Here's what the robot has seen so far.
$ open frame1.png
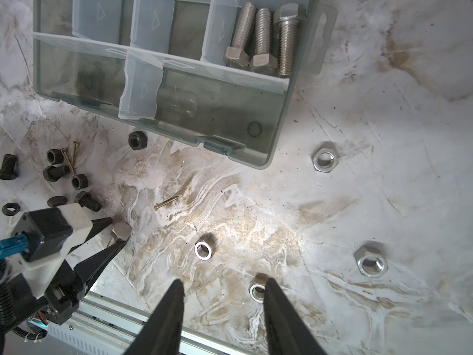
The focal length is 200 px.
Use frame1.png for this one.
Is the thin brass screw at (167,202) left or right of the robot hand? I'm going with left.
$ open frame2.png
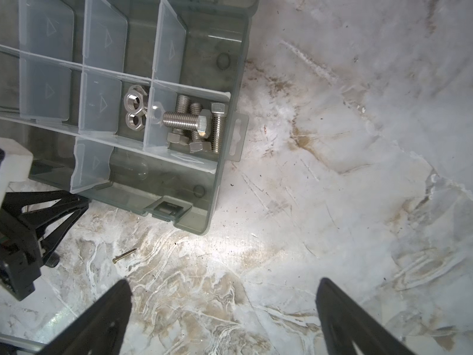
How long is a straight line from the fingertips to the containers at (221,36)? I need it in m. About 0.225 meters.
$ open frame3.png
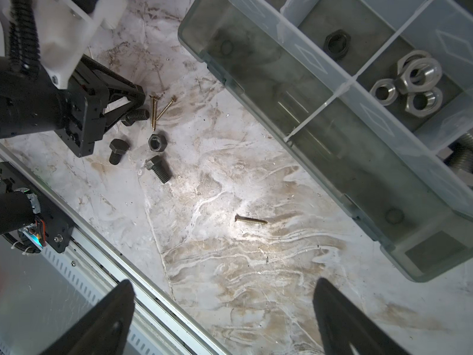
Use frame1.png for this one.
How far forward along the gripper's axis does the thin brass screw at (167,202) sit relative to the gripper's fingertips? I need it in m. Roughly 0.161 meters.
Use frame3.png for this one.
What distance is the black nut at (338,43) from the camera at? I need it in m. Roughly 0.187 meters.
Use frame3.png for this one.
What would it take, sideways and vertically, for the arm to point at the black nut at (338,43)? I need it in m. Shift it 0.109 meters to the right and 0.108 meters up.
